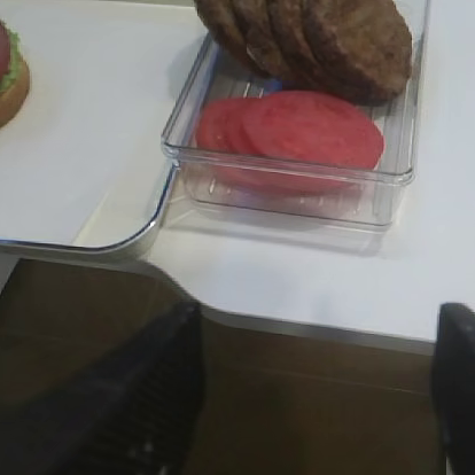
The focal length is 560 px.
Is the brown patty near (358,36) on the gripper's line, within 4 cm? no
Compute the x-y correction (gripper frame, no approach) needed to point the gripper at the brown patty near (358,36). right 2.5 cm, up 5.0 cm
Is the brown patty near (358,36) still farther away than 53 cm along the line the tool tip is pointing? no
